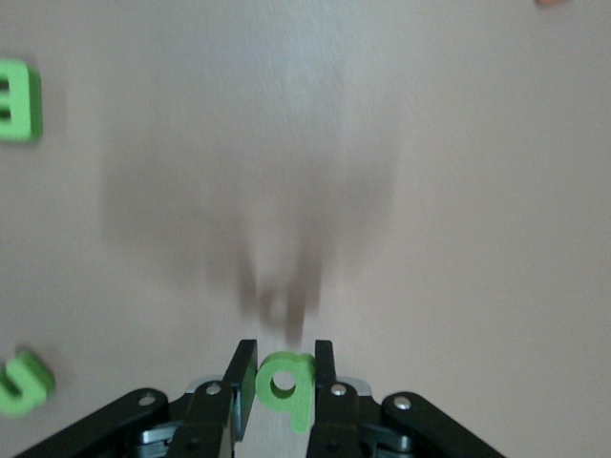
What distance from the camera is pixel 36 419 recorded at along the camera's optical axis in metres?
0.185

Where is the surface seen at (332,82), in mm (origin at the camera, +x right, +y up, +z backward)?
(11, 71, -175)

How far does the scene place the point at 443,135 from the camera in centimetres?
18.4

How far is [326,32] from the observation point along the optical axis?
0.171 metres

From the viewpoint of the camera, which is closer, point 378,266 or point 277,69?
point 277,69

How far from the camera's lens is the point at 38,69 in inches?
6.33

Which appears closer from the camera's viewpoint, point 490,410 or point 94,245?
point 94,245

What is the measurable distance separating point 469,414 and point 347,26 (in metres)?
0.218

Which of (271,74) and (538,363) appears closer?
(271,74)

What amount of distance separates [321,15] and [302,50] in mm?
18

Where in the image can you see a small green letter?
(286, 385)

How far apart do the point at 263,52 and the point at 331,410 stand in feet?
0.495

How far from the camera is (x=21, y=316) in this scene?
176 millimetres

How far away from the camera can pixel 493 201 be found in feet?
0.630

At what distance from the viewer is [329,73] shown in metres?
0.174

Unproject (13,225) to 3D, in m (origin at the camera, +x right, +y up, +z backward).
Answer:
(-0.136, 0.003, -0.169)

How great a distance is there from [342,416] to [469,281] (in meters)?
0.126

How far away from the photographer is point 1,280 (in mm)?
172
